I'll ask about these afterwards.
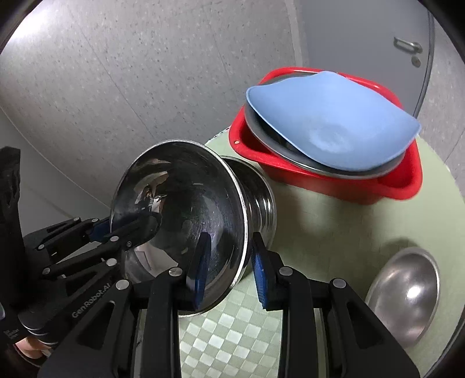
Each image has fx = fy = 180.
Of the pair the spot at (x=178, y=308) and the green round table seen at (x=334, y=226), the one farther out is the green round table seen at (x=334, y=226).
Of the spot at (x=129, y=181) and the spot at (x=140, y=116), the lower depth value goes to the spot at (x=129, y=181).
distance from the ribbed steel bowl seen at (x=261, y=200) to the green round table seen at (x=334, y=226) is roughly 95 millimeters
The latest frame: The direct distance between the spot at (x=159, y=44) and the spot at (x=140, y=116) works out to 435 millimeters.
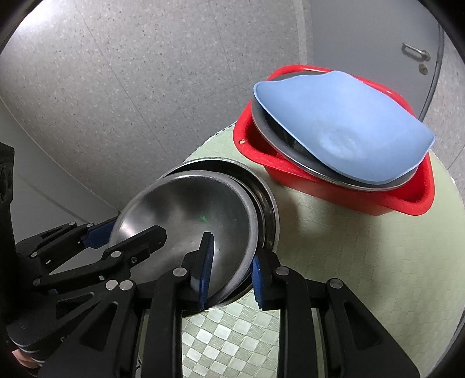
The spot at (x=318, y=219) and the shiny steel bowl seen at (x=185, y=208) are 147 millimeters apart.
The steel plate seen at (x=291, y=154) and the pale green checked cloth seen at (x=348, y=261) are 136 millimeters apart.
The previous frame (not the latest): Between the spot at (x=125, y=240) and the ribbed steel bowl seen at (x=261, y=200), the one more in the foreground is the spot at (x=125, y=240).
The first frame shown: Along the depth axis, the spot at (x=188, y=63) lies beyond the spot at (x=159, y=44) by 163 millimeters.
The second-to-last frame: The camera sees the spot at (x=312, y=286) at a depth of 69 millimeters.
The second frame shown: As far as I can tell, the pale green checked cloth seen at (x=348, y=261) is 156 millimeters from the camera.
